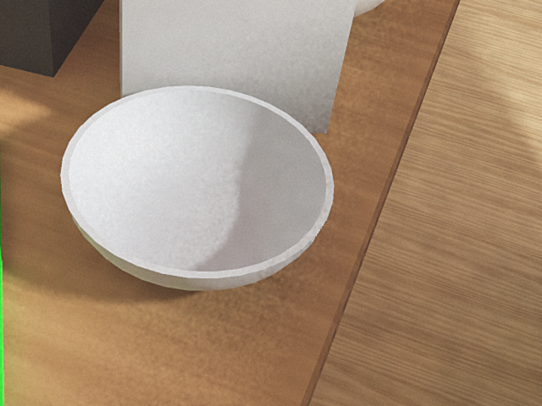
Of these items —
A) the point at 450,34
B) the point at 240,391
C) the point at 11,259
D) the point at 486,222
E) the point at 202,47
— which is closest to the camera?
the point at 240,391

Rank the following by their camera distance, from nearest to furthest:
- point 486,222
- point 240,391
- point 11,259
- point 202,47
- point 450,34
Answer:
point 240,391 < point 11,259 < point 202,47 < point 486,222 < point 450,34

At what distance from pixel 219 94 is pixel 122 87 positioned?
0.042 meters

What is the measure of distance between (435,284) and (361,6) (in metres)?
0.817

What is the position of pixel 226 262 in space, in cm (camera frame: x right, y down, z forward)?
(-1.8, 2.4, 34.0)

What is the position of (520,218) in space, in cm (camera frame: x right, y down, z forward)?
(37.8, 2.4, 130.3)

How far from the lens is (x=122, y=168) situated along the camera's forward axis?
1.182 feet

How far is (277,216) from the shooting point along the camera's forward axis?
1.170 feet

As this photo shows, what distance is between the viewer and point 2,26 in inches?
15.57

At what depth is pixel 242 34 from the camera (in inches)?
14.07

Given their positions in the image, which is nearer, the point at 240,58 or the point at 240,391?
the point at 240,391

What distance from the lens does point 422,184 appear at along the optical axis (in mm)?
1327

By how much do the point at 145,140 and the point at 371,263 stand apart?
2.836 ft

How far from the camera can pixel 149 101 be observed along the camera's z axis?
0.364 meters

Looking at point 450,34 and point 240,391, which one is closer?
point 240,391

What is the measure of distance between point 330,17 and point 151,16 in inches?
2.92

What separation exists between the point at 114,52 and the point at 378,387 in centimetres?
73.5

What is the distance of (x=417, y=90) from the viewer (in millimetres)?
439

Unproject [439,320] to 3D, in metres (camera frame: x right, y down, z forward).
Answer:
(0.224, 0.158, 1.148)

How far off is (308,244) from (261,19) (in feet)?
0.325

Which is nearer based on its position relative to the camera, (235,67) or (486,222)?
(235,67)

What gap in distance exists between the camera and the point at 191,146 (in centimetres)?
37.5

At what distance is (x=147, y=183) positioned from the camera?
36.4cm
